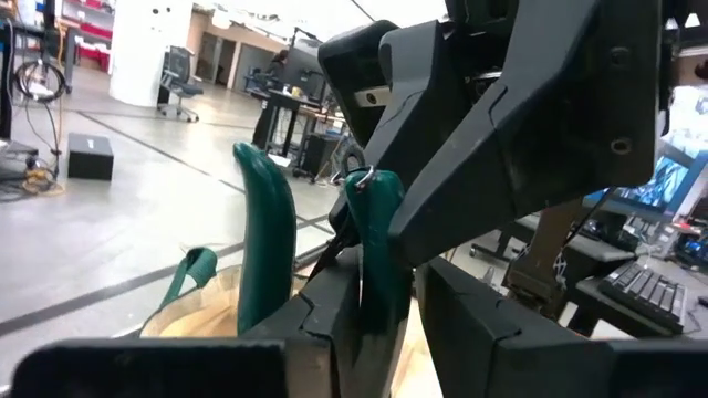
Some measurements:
> In this image, which is closer: the spot at (159, 167) or the spot at (230, 220)?
the spot at (230, 220)
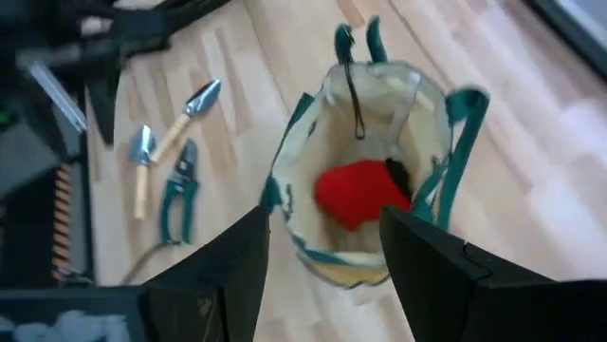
> In this image, which is closer: the spot at (189, 46) or the spot at (206, 173)?
the spot at (206, 173)
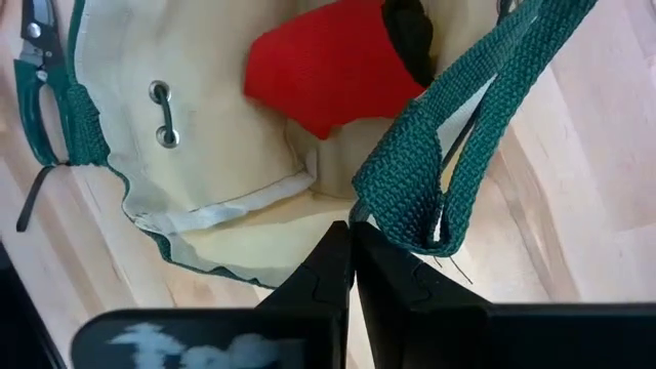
> In this image, which is closer: the spot at (164, 303) or the spot at (337, 188)?
the spot at (337, 188)
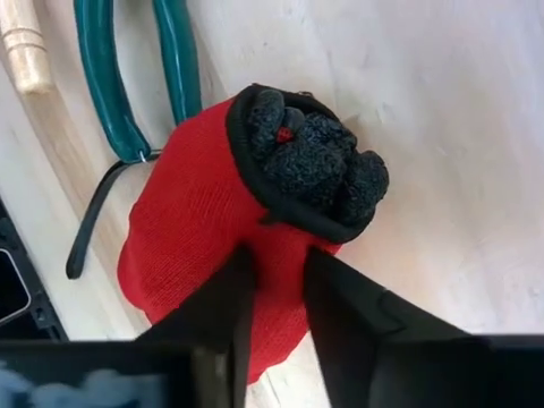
> In this image, which is closer: the spot at (368, 200) or the spot at (95, 19)?
the spot at (368, 200)
